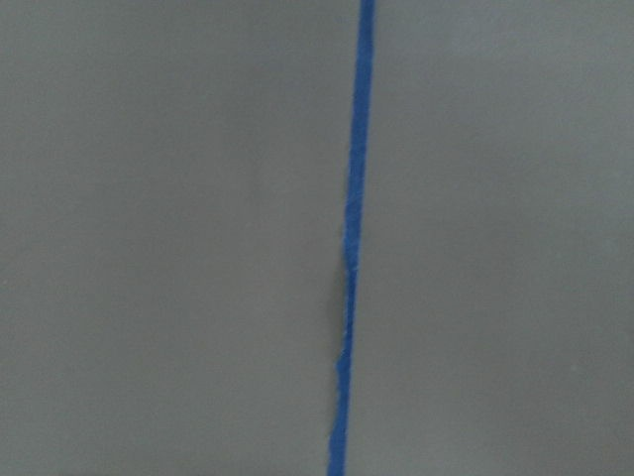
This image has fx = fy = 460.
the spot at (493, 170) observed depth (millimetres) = 253
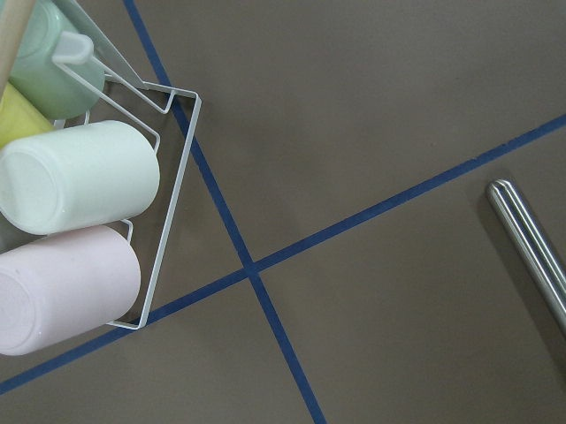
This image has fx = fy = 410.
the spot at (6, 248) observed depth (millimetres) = 257
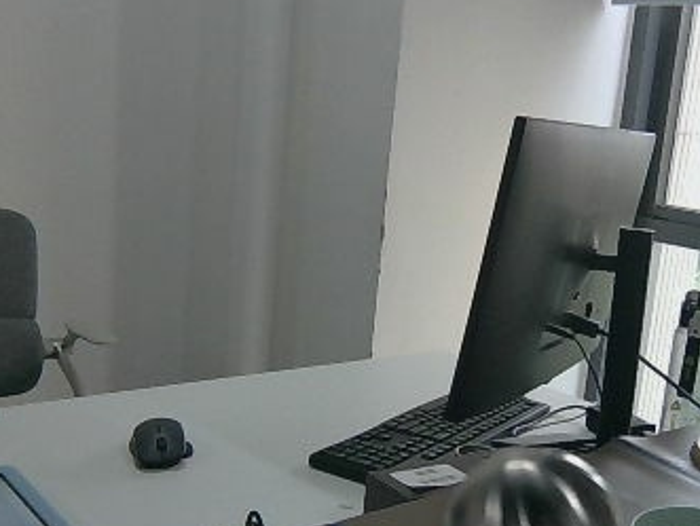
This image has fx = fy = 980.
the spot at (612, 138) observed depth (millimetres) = 1165
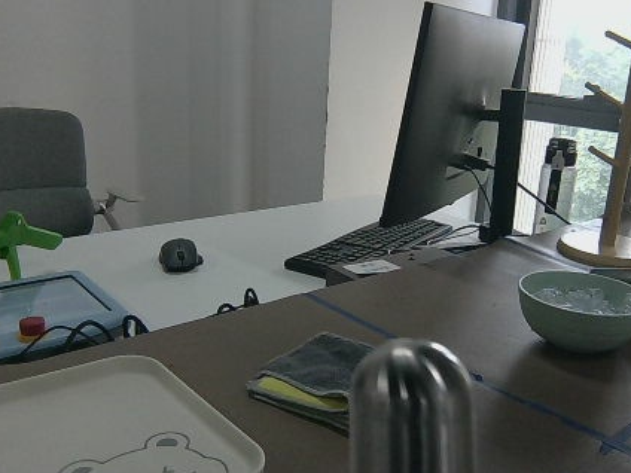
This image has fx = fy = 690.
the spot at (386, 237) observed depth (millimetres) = 1358
